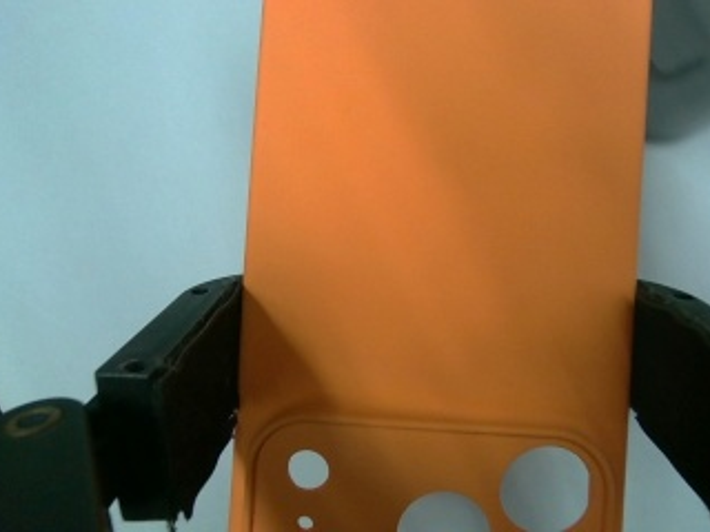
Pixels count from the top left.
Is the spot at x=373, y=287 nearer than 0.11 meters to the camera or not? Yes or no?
Yes.

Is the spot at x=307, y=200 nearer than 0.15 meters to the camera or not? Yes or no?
Yes.

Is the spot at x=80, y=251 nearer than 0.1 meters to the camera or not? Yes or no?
No.

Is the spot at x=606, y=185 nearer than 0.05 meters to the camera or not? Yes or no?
No.

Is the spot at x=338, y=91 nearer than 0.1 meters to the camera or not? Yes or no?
Yes.

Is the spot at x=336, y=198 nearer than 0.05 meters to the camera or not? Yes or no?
No.

